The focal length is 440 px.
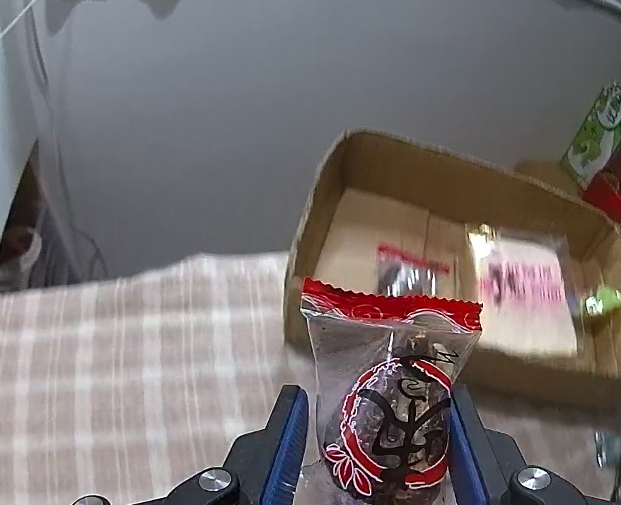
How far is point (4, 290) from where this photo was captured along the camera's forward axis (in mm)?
560

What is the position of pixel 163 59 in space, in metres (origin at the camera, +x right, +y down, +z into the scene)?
(-0.226, -0.286, 0.581)

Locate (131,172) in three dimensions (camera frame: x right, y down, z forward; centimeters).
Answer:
(-32.0, -14.3, 72.0)

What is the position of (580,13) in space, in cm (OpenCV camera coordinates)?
(48.0, -46.4, 61.0)

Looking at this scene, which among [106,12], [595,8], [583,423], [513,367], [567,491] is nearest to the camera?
[567,491]

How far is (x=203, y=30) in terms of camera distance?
56.1 centimetres

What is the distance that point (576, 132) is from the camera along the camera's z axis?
0.86m

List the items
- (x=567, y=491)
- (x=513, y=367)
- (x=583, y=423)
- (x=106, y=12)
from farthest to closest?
1. (x=106, y=12)
2. (x=583, y=423)
3. (x=513, y=367)
4. (x=567, y=491)

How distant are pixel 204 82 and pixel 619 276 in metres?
0.61

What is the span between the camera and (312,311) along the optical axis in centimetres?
12.8

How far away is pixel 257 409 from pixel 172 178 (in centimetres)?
59.2

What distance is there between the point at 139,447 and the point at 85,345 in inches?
3.16

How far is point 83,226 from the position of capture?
2.550 feet

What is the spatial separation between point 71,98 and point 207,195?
322 mm

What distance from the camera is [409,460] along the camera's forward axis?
0.09 m

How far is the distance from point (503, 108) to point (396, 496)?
852mm

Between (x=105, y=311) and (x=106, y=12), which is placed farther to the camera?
(x=106, y=12)

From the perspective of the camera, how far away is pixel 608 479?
22.9cm

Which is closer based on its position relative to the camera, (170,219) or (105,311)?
(105,311)

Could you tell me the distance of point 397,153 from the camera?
0.35 m

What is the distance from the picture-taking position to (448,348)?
0.12 m

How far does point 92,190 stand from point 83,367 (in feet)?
1.86

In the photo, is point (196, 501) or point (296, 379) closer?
point (196, 501)
